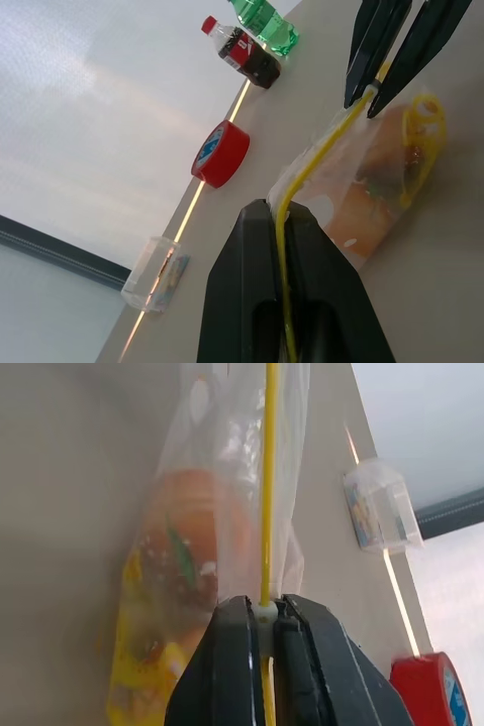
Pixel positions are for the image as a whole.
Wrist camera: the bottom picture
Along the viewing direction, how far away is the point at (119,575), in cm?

14.8 cm

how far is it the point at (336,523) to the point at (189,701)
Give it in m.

0.348 m

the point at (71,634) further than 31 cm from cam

no

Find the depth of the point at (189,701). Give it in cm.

6.3 cm

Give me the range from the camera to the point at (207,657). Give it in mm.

69 mm

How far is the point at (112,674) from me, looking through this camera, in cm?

12.7 cm

